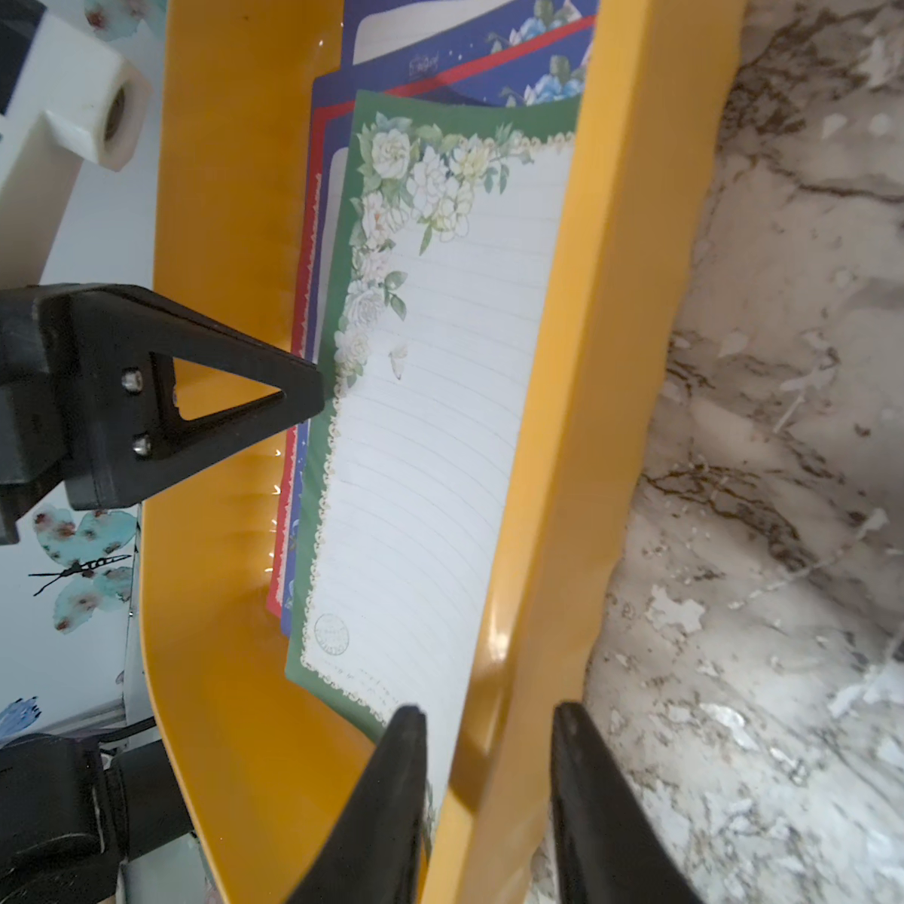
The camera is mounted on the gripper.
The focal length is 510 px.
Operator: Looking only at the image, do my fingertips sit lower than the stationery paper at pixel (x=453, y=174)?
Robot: Yes.
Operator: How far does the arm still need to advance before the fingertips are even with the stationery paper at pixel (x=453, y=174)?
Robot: 0.119 meters.
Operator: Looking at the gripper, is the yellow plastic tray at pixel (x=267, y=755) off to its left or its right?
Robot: Left.
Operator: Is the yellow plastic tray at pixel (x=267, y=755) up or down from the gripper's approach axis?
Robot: Down.
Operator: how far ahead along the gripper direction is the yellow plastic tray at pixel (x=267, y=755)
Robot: 0.091 meters.
